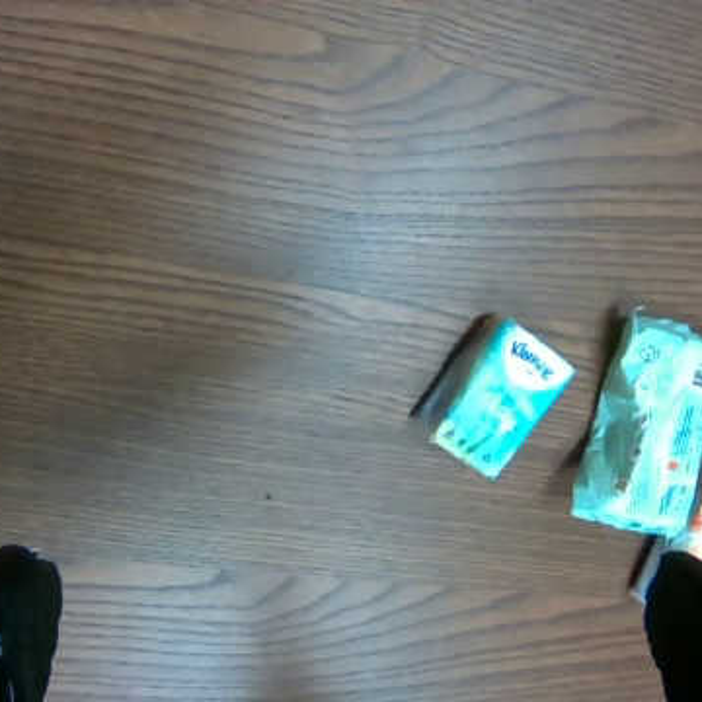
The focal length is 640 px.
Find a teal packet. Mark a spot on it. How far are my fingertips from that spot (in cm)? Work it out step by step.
Where the fingertips would meet: pixel (341, 576), depth ≈ 9.5 cm
Teal packet: pixel (671, 369), depth ≈ 34.3 cm
Ahead = object depth − fingertip depth = 34.3 − 9.5 = 24.8 cm
Right of the fingertips ≈ 17.7 cm
Down from the fingertips ≈ -2.4 cm
Straight-line distance = √(ahead² + right² + down²) = √(24.8² + 17.7² + (-2.4)²) = 30.6 cm
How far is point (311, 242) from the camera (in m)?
0.324
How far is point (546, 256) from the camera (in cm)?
34.7
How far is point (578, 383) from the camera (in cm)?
36.3
